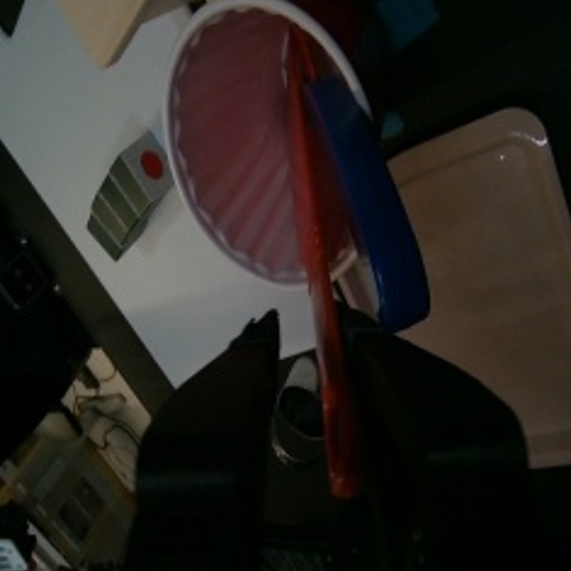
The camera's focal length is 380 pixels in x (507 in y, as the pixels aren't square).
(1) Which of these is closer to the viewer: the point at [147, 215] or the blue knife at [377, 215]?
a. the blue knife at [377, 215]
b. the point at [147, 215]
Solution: a
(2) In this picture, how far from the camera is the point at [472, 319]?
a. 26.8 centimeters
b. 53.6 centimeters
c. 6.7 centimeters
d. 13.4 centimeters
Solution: a
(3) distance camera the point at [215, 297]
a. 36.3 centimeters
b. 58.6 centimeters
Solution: a
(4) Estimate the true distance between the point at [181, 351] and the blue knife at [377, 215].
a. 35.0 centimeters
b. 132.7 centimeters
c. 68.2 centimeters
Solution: a
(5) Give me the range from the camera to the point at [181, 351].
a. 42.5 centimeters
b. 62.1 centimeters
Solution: a
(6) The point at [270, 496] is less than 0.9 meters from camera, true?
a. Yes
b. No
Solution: a
